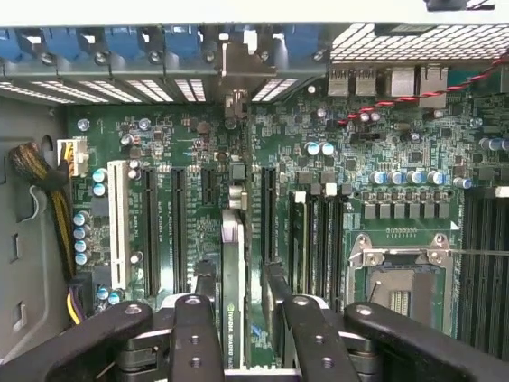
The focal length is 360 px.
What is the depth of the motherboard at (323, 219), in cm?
25.0
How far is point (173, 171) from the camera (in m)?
0.24
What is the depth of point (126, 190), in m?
0.24
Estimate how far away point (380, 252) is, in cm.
24.6
